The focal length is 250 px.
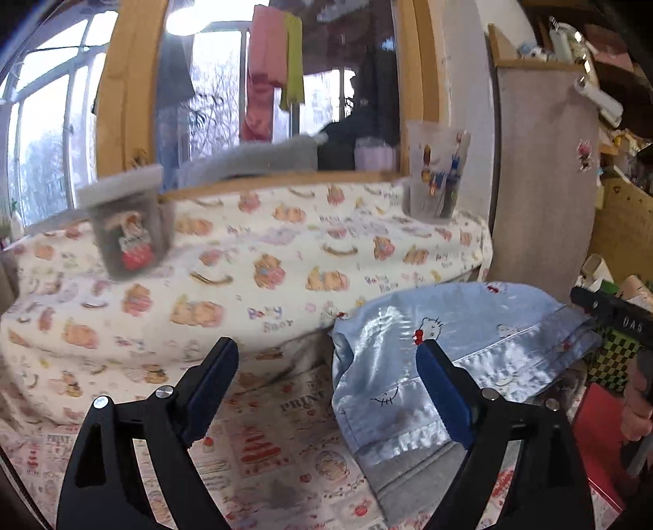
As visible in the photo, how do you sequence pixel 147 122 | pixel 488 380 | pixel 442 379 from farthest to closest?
1. pixel 147 122
2. pixel 488 380
3. pixel 442 379

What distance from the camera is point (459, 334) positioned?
0.201m

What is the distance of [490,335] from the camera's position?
194mm

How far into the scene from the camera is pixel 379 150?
0.477 m

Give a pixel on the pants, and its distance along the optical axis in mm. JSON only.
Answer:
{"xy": [469, 325], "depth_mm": 208}

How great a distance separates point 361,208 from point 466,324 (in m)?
0.235

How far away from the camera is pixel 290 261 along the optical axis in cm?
23.7

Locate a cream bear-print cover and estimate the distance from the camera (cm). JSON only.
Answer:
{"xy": [245, 261], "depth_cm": 22.3}

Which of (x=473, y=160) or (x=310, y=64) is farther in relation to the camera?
(x=310, y=64)

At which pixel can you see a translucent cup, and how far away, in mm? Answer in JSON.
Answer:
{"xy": [437, 175], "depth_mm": 324}

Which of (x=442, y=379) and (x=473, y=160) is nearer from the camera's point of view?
(x=442, y=379)

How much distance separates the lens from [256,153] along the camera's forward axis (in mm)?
467

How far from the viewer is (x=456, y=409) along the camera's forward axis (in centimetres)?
6.6

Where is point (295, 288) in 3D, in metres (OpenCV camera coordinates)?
(-0.028, 0.016, 0.235)

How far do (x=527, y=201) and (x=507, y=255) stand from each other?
0.110 m

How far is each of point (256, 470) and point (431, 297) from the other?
9.42 inches

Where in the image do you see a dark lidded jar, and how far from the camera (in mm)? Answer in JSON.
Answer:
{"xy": [127, 228], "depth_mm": 178}

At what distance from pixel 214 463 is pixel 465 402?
0.757 ft

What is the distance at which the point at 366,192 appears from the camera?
0.390m

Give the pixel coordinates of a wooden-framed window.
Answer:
(127, 82)

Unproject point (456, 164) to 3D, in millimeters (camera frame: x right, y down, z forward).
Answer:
(195, -158, 309)

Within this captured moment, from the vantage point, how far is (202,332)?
0.187 meters

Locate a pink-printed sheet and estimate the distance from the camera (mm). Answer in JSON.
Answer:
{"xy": [261, 444], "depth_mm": 195}
